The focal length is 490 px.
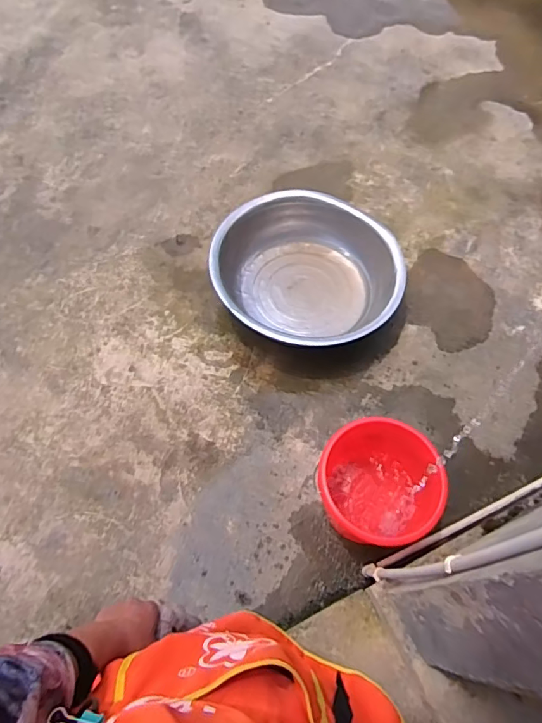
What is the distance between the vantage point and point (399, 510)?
50.99 inches

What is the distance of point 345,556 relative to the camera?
1327 mm

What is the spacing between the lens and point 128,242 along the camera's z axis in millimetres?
1814

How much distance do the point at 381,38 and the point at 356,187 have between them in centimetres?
98.0

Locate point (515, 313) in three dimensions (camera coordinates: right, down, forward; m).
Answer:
(0.856, -0.169, 1.707)

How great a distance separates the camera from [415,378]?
1.599 meters

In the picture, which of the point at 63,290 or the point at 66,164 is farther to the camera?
the point at 66,164

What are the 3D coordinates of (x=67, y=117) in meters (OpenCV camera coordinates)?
(-0.881, -1.057, 2.113)

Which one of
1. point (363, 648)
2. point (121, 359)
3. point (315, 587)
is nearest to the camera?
point (363, 648)

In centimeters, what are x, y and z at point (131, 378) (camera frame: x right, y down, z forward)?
(-44.4, 5.3, 155.1)

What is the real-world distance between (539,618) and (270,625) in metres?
0.396

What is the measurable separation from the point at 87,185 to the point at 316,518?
1552 millimetres

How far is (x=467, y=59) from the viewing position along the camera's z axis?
2.355 m

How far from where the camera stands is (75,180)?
1.968 metres

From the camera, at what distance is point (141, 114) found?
2175mm

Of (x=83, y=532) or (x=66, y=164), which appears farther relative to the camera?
(x=66, y=164)

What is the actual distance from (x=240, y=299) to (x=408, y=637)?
111.3cm

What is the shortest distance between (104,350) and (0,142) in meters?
1.126

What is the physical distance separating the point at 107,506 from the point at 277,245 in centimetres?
105.8

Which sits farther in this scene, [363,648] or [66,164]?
[66,164]

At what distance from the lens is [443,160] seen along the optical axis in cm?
205.0

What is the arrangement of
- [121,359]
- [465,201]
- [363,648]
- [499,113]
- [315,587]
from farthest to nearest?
[499,113] → [465,201] → [121,359] → [315,587] → [363,648]

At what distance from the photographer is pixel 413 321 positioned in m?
1.734
